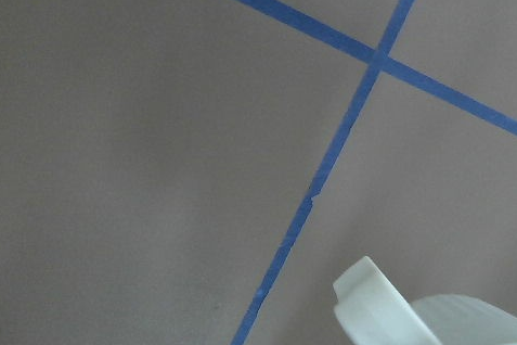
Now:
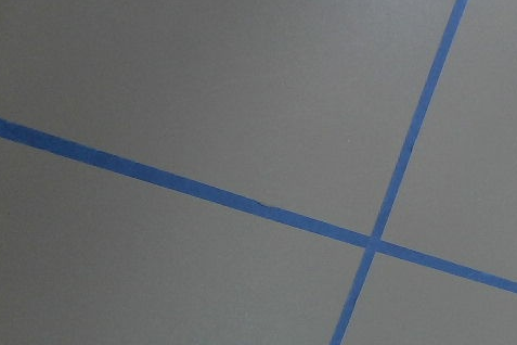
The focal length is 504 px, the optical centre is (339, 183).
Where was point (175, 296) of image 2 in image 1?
[128, 87]
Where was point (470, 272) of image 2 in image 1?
[492, 114]
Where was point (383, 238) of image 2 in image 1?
[390, 54]
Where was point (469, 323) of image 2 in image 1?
[481, 174]
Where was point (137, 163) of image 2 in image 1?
out of view
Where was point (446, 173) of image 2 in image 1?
out of view
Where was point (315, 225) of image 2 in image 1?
[308, 23]
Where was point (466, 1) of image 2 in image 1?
out of view
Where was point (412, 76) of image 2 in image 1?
out of view
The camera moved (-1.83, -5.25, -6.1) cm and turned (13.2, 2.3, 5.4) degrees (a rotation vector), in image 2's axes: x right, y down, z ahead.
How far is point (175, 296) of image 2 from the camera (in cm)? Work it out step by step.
Match in image 1: (128, 87)
Lens distortion: small
Without the rotation = (128, 87) rotated by (-13.2, -2.3, -5.4) degrees = (104, 225)
Shift in x = 104 - 175 = -71 px
Pixels from centre = 104 - 339 = -235 px
Depth = (focal length × move right - pixels from centre × move ahead) / shift = (504 × (-1.83) - (-235) × (-6.1)) / (-71) = (-922.32 - 1433.5) / (-71) = -2355.82 / (-71) = 33.2 cm
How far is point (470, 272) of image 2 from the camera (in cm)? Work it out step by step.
Match in image 1: (492, 114)
Lens distortion: small
Without the rotation = (492, 114) rotated by (-13.2, -2.3, -5.4) degrees = (467, 218)
Shift in y = 218 - 272 = -54 px
Pixels from centre = 218 - 183 = 35 px
Depth = (focal length × move down - pixels from centre × move ahead) / shift = (504 × (-5.25) - 35 × (-6.1)) / (-54) = (-2646 - (-213.5)) / (-54) = -2432.5 / (-54) = 45.0 cm
